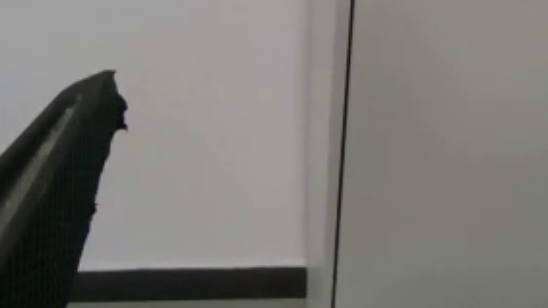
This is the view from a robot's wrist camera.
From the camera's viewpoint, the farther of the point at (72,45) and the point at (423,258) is the point at (72,45).
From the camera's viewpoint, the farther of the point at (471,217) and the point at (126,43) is the point at (126,43).
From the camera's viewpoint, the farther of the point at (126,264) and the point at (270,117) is the point at (126,264).
